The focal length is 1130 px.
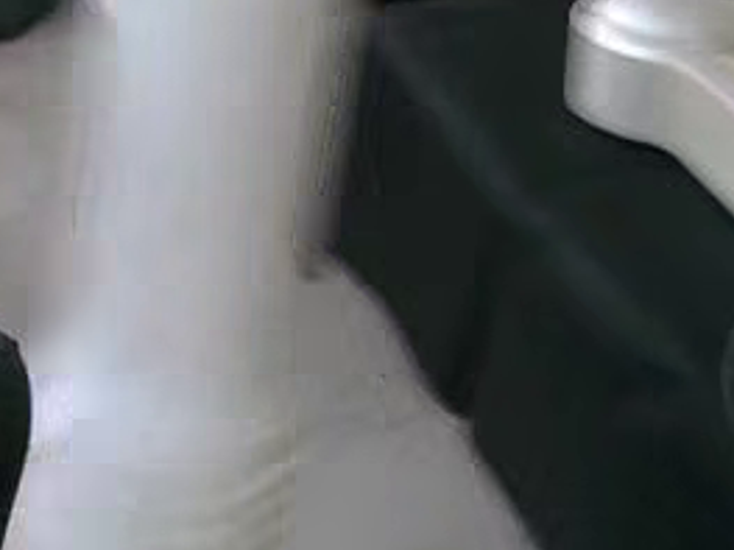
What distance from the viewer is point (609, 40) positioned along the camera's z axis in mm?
398

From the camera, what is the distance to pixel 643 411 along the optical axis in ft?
1.133

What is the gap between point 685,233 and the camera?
0.373 metres

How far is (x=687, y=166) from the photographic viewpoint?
0.398 meters

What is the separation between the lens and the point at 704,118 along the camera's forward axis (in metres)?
0.383

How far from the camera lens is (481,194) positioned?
42.9 cm

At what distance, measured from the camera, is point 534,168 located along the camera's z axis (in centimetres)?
40.8

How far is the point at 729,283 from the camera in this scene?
13.91 inches
